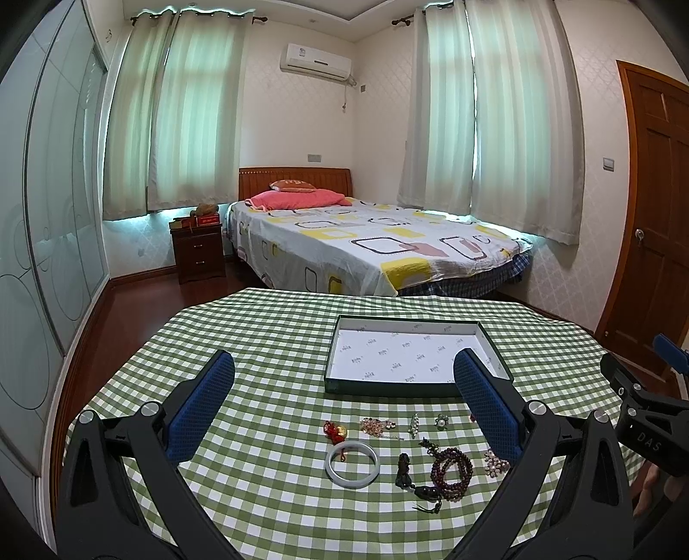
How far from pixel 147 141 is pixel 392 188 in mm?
2456

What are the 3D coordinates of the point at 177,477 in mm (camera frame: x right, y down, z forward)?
(-41, 49, 42)

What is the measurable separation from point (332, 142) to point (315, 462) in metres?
3.185

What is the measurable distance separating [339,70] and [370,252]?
278.6cm

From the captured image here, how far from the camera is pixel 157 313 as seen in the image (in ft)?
5.000

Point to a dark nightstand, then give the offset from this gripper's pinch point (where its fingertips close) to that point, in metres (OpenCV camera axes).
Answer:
[198, 250], offset (-1.244, -0.271, 1.877)

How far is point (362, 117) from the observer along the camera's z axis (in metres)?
2.741

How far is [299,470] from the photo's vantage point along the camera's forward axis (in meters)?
0.266

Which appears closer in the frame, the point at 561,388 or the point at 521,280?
the point at 561,388

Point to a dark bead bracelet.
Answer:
[452, 470]

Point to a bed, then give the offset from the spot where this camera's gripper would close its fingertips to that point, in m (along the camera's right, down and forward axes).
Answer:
(370, 246), offset (0.100, -0.160, 0.898)

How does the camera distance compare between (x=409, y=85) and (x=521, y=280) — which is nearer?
(x=521, y=280)

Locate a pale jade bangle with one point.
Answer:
[352, 464]

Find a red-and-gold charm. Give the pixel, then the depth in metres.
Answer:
(335, 431), 0.321 metres

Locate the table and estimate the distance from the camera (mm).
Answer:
(267, 345), 521 mm

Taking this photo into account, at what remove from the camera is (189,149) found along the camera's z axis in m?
1.924

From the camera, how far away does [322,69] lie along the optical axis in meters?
2.318

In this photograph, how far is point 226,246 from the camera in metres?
2.422

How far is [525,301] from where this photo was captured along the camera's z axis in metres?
1.676

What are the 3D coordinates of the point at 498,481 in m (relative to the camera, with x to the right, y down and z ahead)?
(0.199, 0.265, 0.225)

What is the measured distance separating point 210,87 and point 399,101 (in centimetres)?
189.7

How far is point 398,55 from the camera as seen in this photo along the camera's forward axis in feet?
6.754

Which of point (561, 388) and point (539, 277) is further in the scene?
point (539, 277)
